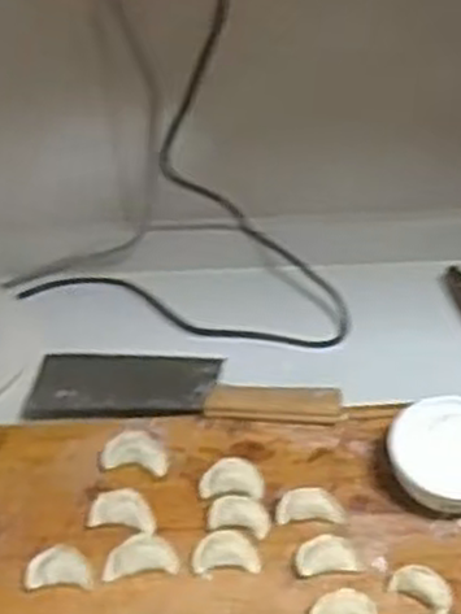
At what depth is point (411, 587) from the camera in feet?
2.277

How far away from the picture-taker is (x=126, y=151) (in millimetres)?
889

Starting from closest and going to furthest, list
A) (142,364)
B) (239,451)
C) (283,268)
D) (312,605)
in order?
(312,605)
(239,451)
(142,364)
(283,268)

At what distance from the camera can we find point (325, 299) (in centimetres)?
92.5

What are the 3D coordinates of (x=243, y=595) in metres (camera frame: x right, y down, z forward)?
(0.010, 0.215, 0.696)

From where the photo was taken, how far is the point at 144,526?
28.54 inches

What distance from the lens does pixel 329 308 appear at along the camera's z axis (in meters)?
0.917

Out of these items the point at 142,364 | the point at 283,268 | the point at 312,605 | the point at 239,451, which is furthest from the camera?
the point at 283,268

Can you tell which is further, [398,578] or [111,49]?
[111,49]

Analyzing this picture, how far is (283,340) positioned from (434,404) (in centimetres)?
19.8

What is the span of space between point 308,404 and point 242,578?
0.571 feet

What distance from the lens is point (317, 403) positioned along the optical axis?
0.815 meters

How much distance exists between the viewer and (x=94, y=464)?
2.557ft

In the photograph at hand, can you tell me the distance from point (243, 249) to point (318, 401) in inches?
8.11

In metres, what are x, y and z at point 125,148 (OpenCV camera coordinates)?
(-0.096, -0.143, 0.889)

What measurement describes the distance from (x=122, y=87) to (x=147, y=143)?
52mm

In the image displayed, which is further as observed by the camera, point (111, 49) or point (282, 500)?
point (111, 49)

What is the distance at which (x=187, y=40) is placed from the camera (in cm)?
79.1

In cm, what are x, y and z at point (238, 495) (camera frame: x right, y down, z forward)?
(0.6, 15.0, 75.0)

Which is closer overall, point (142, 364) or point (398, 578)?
point (398, 578)

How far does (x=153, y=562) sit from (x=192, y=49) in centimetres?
41.0

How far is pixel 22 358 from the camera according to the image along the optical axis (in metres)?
0.887

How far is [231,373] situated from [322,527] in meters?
0.188
